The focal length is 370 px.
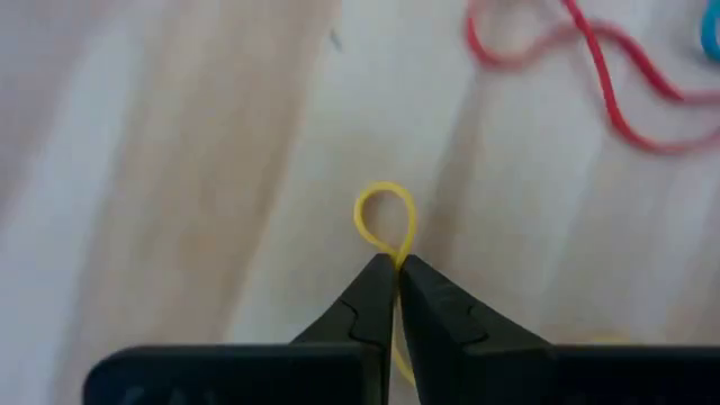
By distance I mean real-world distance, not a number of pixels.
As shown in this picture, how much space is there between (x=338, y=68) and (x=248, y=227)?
0.166 ft

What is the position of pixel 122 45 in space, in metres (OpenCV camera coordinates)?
(-0.063, -0.042, 0.094)

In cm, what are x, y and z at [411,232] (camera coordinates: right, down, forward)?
(1.4, 0.8, 10.6)

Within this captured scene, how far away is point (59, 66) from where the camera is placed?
93 mm

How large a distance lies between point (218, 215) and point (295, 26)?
0.055 meters

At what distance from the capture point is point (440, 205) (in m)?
0.107

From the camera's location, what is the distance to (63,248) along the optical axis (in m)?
0.097

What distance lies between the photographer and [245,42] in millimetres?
97

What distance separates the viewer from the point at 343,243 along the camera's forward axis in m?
0.105

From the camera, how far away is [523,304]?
0.369 feet

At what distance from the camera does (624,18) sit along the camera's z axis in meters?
0.107

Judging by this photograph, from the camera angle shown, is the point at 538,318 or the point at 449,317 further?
the point at 538,318

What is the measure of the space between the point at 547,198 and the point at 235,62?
0.321 ft

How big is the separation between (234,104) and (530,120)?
3.33 inches

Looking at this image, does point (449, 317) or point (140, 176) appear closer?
point (449, 317)

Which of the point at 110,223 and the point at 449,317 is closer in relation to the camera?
the point at 449,317

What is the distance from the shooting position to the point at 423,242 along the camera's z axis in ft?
0.352
